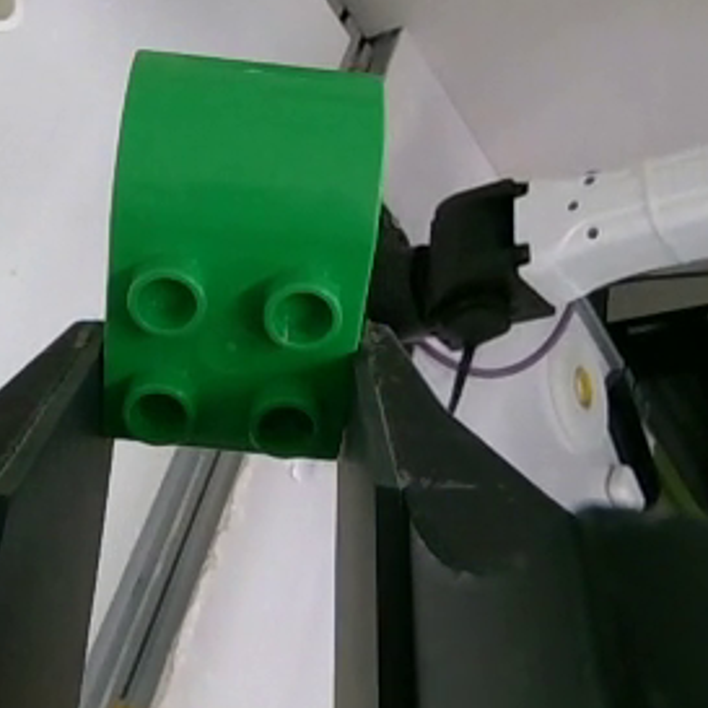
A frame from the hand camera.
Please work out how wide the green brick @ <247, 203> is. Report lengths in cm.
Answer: Maybe 3 cm.
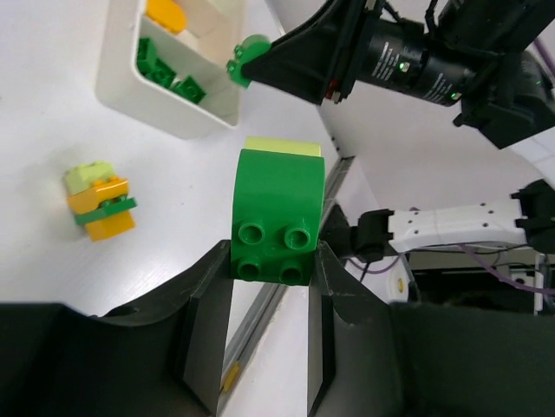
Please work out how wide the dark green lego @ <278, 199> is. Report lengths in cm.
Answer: Maybe 3 cm.
